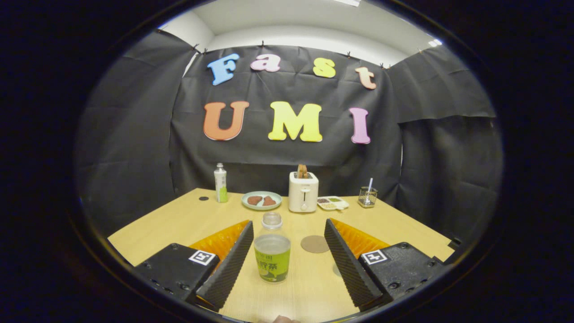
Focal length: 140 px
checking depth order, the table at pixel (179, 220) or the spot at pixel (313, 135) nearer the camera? The table at pixel (179, 220)
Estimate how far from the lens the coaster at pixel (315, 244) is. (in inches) 14.4 in
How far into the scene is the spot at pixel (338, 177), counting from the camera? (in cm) 93.5 cm
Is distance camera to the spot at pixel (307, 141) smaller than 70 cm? No
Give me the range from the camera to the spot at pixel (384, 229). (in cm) 40.4 cm
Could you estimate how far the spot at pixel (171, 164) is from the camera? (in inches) 30.1 in
